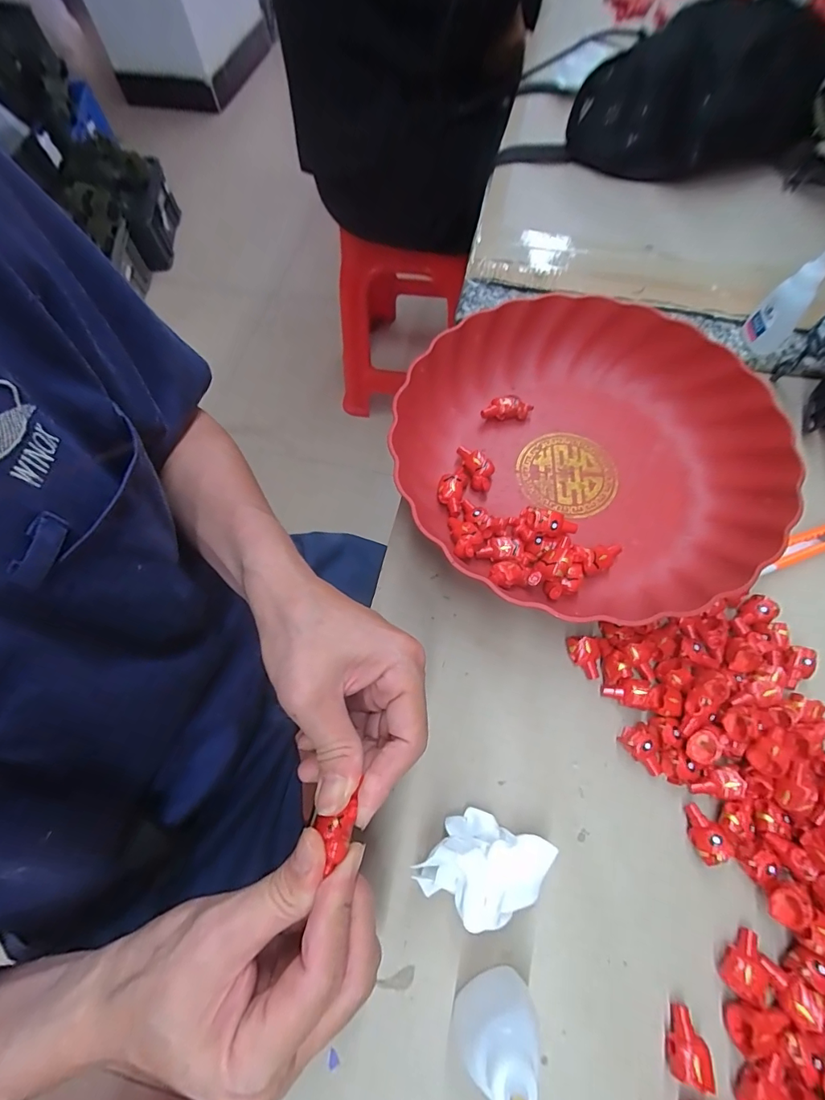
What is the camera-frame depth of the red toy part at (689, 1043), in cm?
19.8
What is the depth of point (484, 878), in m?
0.20
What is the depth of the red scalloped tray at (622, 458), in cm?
30.3
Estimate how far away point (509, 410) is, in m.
0.34
